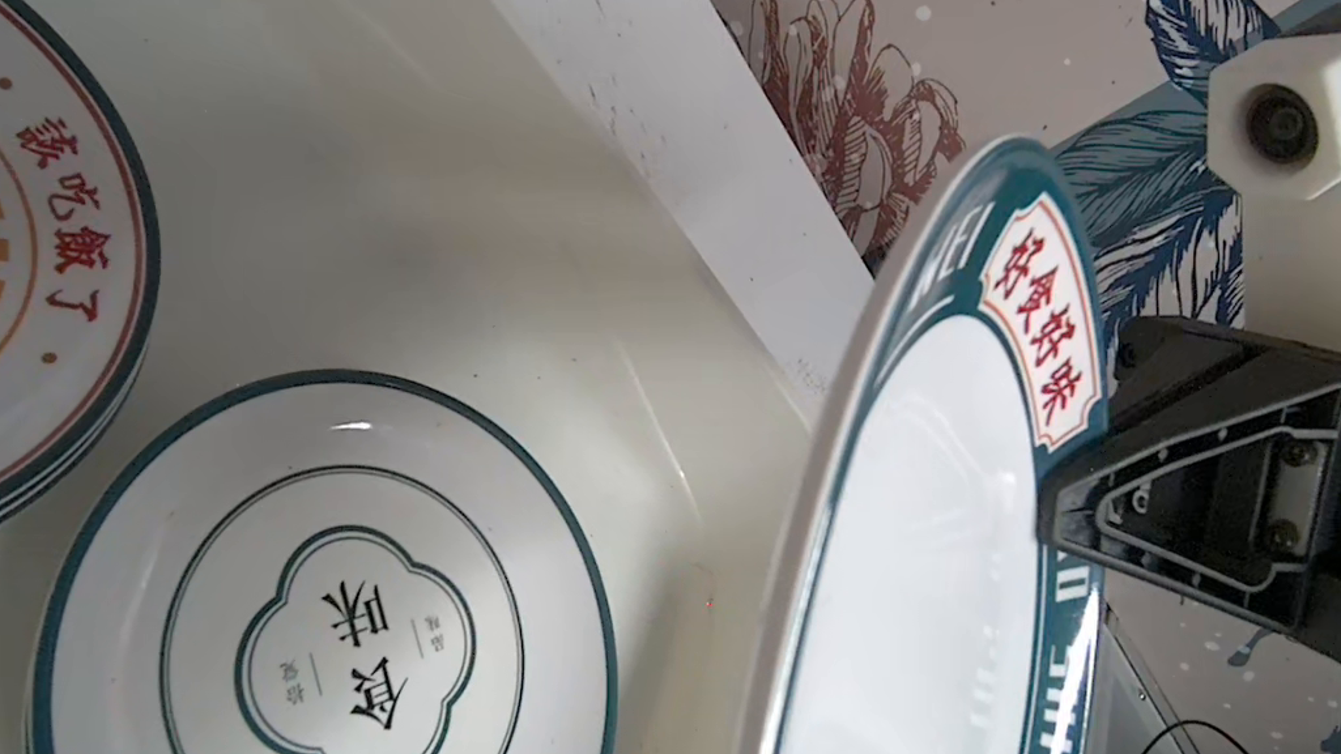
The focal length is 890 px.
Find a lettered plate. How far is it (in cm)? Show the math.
Position in the image: (326, 663)
Edges: (36, 673), (611, 741)
Size in pixels = √((611 - 36)² + (741 - 673)²) = 579 px
Actual size ≈ 17.9 cm
Distance = focal length · actual size / size in pixels = 890 · 17.9 / 579 = 27.5 cm
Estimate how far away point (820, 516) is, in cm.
9.3
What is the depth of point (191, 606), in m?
0.257
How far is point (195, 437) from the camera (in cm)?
26.3
